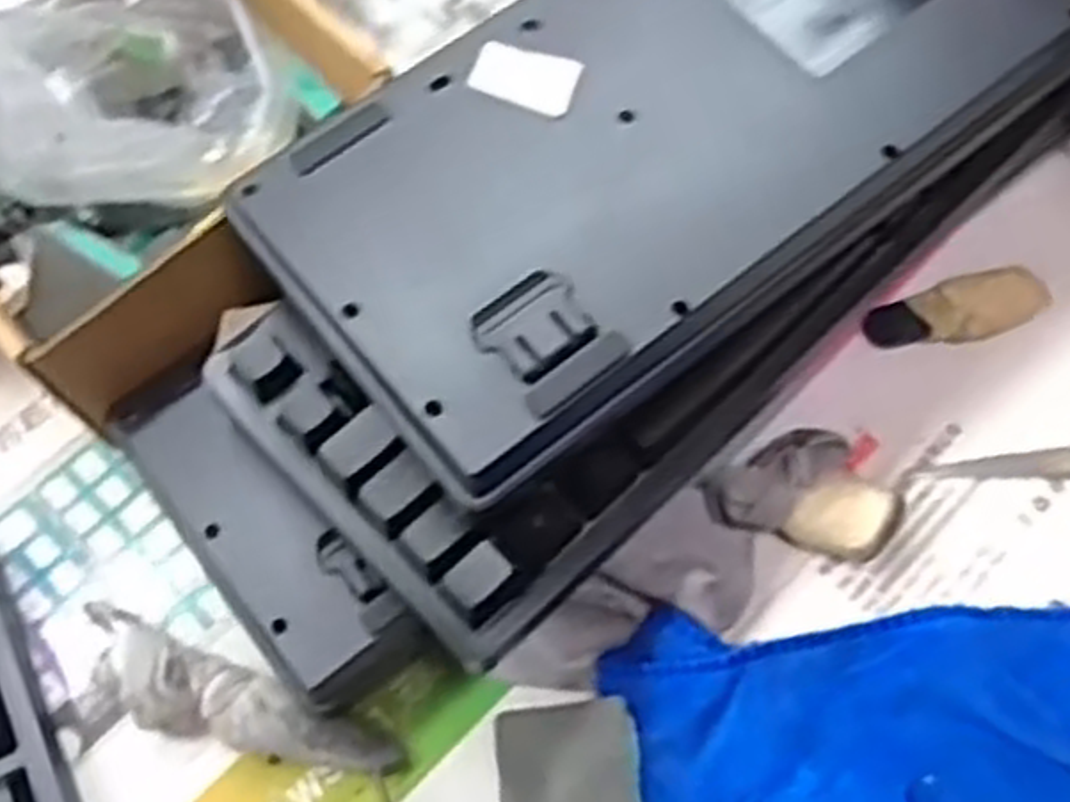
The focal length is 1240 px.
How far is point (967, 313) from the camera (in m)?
0.467
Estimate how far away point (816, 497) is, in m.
0.422
